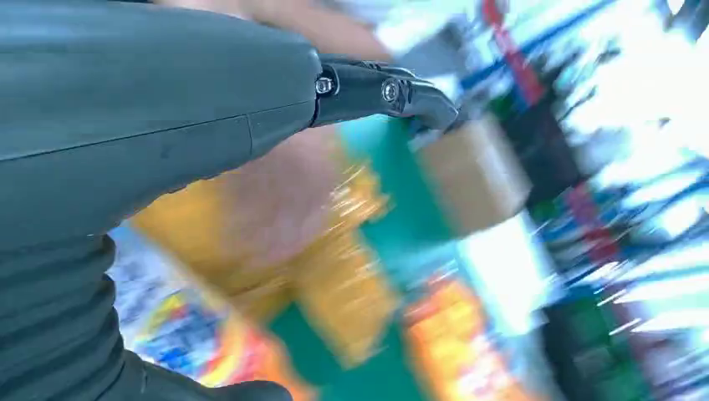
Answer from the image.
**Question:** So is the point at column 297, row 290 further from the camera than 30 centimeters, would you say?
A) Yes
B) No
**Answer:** A

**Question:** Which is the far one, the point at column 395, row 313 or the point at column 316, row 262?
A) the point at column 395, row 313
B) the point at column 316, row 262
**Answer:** A

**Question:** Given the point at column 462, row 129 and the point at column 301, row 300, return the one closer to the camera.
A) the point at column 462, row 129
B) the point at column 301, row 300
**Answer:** B

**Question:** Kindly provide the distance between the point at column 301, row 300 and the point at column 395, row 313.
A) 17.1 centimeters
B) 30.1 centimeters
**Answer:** A

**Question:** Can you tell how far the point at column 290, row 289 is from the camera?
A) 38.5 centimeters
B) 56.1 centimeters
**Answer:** A

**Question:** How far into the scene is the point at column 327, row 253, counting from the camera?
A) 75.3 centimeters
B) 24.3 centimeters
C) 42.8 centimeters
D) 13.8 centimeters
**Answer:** C

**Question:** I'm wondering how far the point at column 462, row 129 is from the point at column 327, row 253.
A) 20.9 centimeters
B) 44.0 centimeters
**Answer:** B

